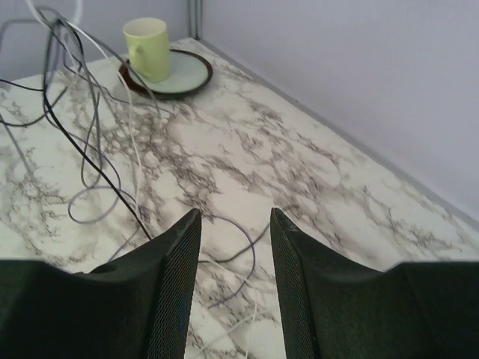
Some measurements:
the yellow-green cup end-to-end length: 12.4 centimetres.
the yellow-green cup width: 8.1 centimetres.
